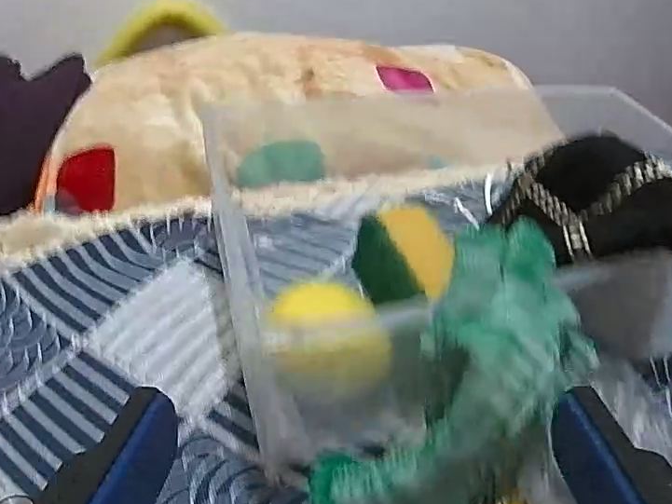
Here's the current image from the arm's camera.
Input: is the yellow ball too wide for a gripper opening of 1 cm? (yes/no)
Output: yes
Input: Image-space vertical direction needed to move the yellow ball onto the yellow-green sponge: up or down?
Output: up
